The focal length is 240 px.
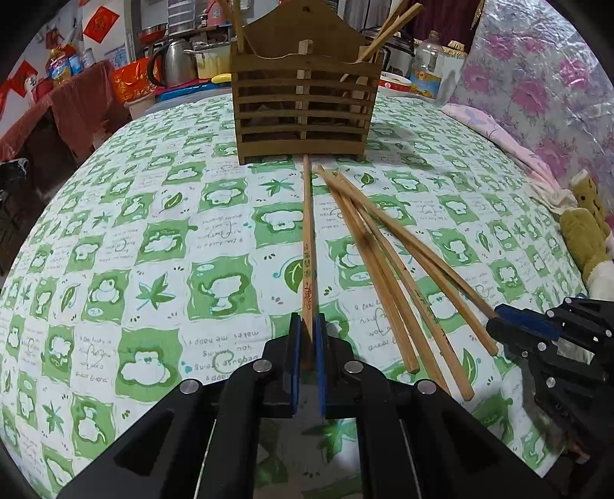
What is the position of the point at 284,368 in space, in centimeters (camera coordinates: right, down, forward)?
(-0.9, 3.9, 8.0)

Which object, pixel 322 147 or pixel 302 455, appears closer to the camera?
pixel 302 455

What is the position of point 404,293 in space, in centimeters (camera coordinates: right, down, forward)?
(6.4, 2.1, 14.7)

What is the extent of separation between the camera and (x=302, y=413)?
0.318 ft

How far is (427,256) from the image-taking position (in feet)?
0.54

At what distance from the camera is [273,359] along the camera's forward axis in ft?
0.28

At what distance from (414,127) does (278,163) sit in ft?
1.02

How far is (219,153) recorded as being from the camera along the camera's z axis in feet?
0.79

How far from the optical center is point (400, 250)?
0.17m

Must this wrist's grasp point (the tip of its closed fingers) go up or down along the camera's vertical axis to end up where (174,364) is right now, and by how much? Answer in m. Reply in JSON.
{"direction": "down", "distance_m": 0.021}

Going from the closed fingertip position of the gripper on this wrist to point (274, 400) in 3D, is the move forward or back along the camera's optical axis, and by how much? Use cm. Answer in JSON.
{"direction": "back", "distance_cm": 6.4}

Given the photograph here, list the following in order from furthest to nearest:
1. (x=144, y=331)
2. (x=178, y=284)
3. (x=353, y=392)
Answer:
1. (x=178, y=284)
2. (x=144, y=331)
3. (x=353, y=392)

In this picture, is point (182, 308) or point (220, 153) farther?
point (220, 153)

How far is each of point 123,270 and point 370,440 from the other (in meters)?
0.18

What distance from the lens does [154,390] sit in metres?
0.09

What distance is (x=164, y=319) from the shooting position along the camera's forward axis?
119mm

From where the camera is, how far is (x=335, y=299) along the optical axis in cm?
14.0

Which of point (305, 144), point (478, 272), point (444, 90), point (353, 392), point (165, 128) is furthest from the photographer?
point (444, 90)

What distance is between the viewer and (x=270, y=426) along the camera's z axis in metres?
0.09

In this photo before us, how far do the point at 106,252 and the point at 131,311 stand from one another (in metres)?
0.07

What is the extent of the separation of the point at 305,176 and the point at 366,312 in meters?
0.14

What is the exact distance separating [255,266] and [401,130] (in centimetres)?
35.9

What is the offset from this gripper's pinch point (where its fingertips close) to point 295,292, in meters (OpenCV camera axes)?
(-0.007, -0.017, 0.009)

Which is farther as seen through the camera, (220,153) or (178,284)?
(220,153)

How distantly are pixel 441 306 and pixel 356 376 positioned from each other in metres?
0.10

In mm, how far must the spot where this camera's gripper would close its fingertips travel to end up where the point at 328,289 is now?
25

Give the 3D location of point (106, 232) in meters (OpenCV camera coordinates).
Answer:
(-0.184, -0.026, 0.156)
